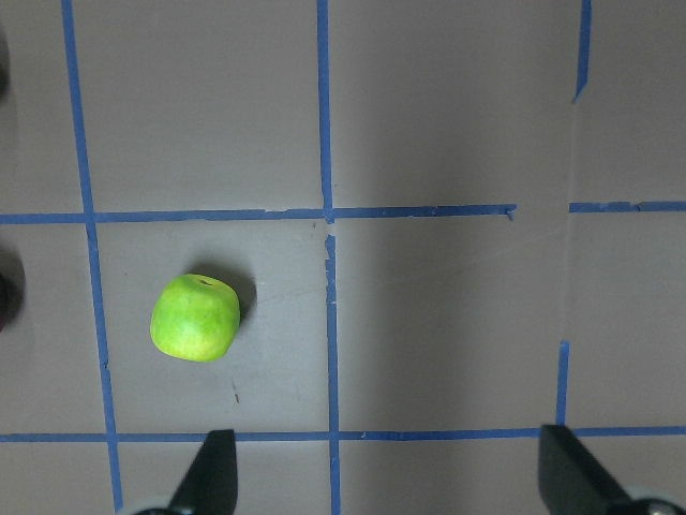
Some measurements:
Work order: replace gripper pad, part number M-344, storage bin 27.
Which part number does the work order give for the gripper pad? The work order gives part number M-344 for the gripper pad.
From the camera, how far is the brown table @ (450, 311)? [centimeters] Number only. 50.9
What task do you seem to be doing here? Picking up fruit
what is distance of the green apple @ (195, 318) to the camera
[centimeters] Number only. 44.0
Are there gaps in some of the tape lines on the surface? Yes, some of the tape lines are broken by gaps.
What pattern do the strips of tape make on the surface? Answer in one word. Grid
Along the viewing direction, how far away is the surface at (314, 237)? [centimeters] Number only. 49.9
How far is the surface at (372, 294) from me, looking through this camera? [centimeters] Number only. 50.8
